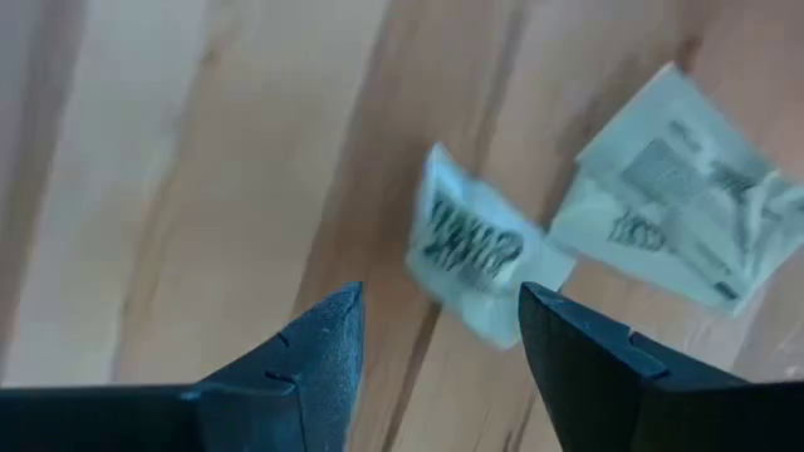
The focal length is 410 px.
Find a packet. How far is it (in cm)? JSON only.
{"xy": [475, 256], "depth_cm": 12.0}
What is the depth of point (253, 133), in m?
0.125
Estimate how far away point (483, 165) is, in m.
0.121
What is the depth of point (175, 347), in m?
0.133
